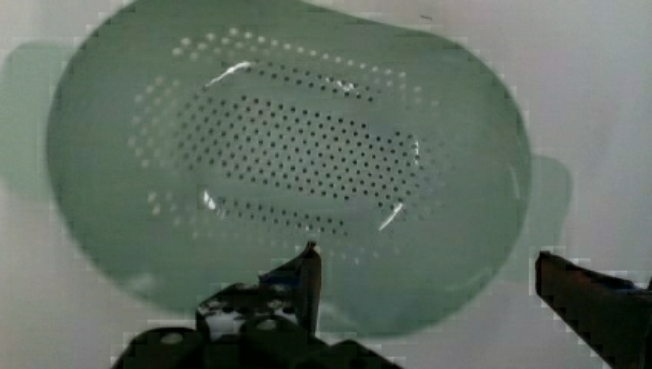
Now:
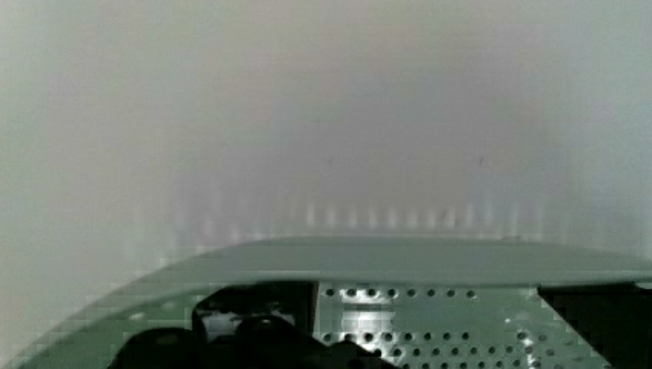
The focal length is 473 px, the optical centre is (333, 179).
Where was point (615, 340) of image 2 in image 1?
on the gripper
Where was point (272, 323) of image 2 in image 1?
on the gripper
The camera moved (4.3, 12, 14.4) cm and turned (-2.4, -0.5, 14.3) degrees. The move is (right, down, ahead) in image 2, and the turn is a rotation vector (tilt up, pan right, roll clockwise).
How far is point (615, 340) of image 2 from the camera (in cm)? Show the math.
In image 1: it moves with the camera, so can't triangulate
Depth by eye ≈ 12.8 cm
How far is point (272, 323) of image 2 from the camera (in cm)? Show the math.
In image 1: it moves with the camera, so can't triangulate
Depth by eye ≈ 10.1 cm
